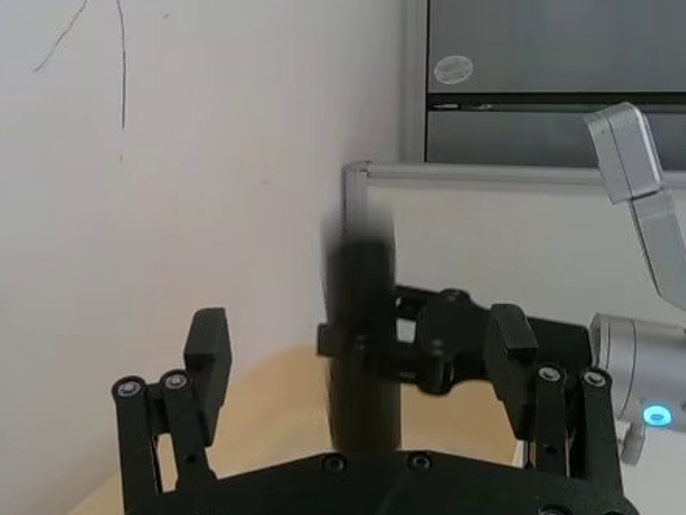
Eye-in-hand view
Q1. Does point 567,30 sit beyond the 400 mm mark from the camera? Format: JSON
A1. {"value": true}

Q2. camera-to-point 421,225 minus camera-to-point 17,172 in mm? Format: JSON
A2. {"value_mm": 440}

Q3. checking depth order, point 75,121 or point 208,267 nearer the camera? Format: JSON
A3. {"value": "point 75,121"}

